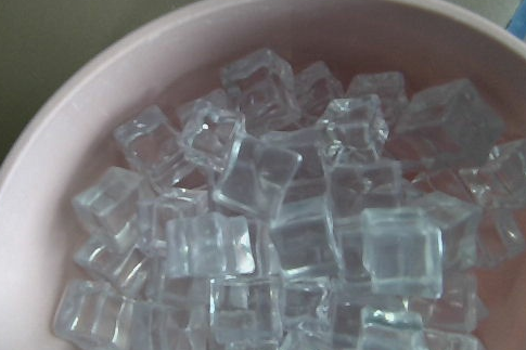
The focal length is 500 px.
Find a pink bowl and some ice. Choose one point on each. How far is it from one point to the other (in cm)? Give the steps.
Pink bowl: at (361, 27), depth ≈ 15.0 cm
Ice: at (207, 244), depth ≈ 16.7 cm
Gap across the image ≈ 8.2 cm
Depth gap = 16.7 - 15.0 = 1.7 cm
Distance = √(gap across the image² + depth gap²) = √(8.2² + 1.7²) = 8.4 cm
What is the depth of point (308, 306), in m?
0.18
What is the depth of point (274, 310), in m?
0.19
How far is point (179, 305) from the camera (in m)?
0.20
